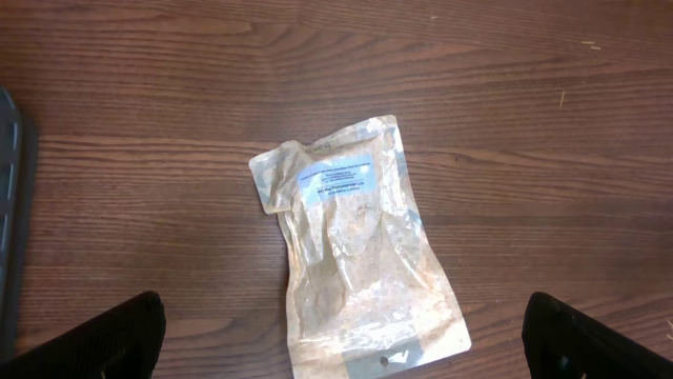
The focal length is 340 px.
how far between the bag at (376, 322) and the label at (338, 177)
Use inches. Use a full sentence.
The actual distance between the bag at (376, 322) and the label at (338, 177) is close to 5.2in.

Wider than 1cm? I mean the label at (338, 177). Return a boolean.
true

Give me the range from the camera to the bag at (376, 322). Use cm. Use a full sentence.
From where the picture was taken, the bag at (376, 322) is about 29.7cm away.

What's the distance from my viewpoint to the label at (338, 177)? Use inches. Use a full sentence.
The range from the camera to the label at (338, 177) is 12.0in.

